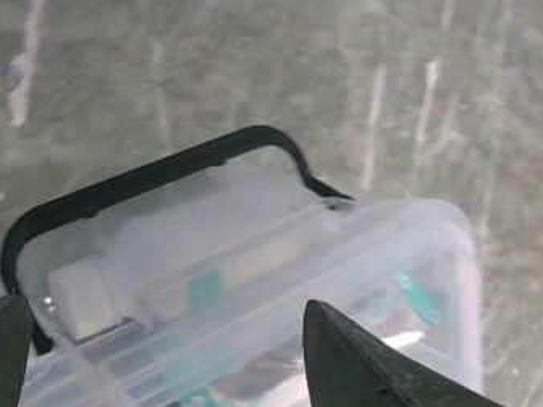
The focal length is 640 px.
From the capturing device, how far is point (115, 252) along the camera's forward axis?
0.258 metres

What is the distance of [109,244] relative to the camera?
26.0 cm

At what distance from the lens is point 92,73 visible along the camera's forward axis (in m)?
0.250

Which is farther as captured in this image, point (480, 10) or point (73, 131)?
point (480, 10)

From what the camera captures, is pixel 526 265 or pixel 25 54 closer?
pixel 25 54

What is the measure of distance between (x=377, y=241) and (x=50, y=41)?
14.5 centimetres

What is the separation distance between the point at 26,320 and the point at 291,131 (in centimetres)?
19.9

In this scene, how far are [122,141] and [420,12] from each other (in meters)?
0.183

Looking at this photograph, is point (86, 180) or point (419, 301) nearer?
point (419, 301)

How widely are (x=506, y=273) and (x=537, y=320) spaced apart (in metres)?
0.066

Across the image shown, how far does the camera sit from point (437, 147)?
38.4cm

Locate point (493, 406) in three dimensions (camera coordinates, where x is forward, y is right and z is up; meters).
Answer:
(0.088, 0.030, -0.027)

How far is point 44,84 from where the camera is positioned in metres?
0.240

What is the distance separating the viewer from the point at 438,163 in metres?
0.387

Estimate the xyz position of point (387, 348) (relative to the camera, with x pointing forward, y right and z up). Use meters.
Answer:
(0.109, 0.019, -0.025)

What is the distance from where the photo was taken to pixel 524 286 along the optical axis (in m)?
0.472

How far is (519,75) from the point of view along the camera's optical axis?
41.4 centimetres
